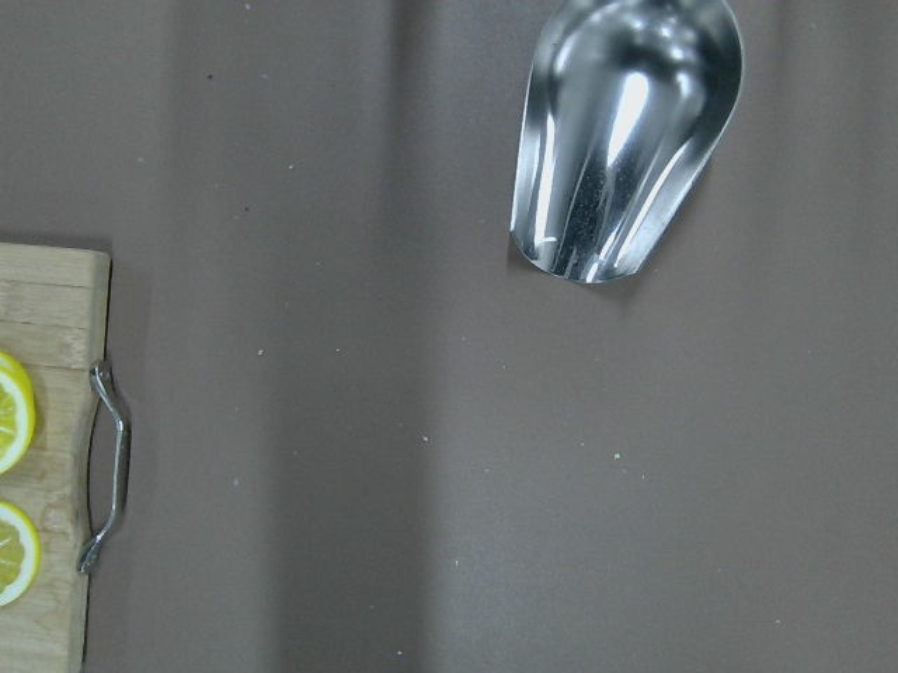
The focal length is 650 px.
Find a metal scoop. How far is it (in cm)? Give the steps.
Pixel: (634, 77)
Edges: (524, 122), (712, 150)
Size in the image = sqrt((712 - 524)^2 + (150 - 122)^2) = 190 px
Actual size ≈ 9.0 cm
Distance from the camera = focal length * actual size / size in the image = 650 * 9.0 / 190 = 30.8 cm
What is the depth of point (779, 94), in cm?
33.6
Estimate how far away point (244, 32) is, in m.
0.356
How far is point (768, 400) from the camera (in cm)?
33.9
